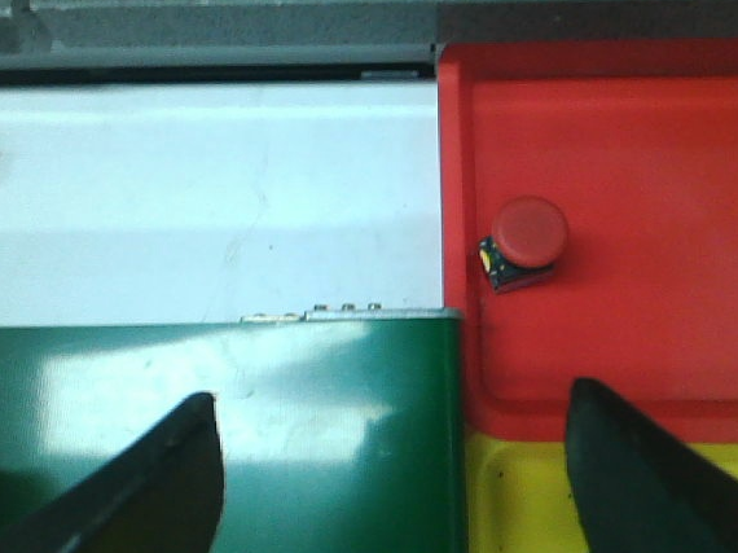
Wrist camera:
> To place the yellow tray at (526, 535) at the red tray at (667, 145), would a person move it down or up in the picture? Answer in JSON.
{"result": "up"}
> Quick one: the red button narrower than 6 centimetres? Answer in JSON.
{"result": true}
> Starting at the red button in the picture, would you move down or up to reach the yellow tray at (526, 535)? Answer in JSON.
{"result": "down"}
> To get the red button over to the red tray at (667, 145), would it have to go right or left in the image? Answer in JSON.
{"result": "right"}
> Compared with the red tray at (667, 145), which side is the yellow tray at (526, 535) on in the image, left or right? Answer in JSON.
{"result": "left"}
